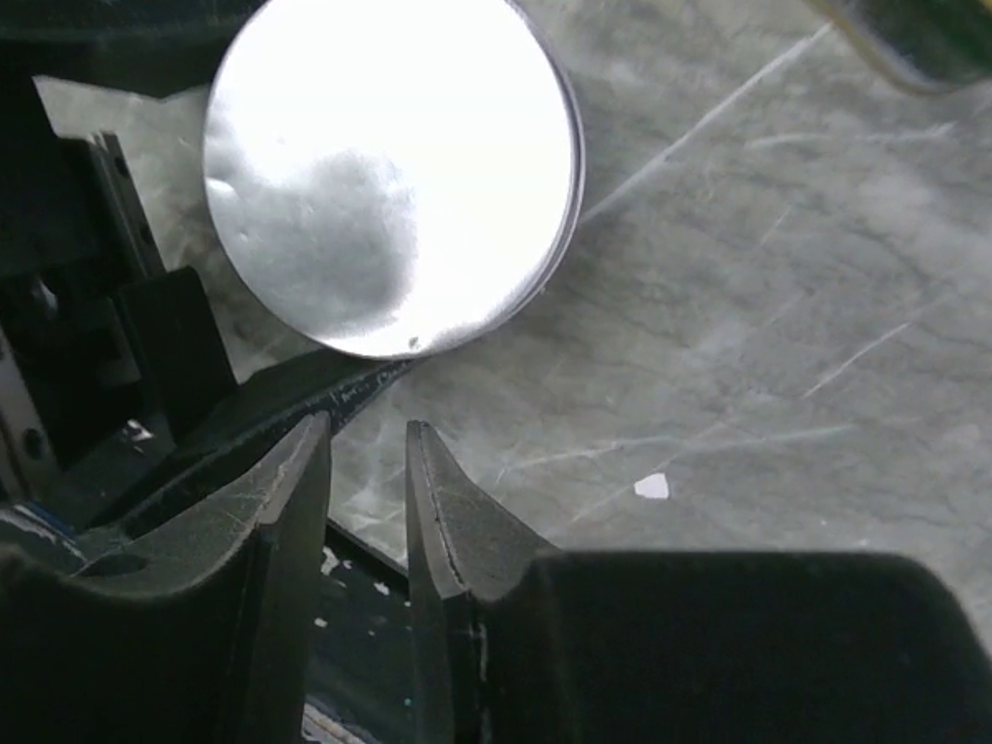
Does the hand's line of travel pass the silver lid at a distance of 25 mm or less?

no

Along the approach direction, how far is the silver lid past the fingertips?

44 mm

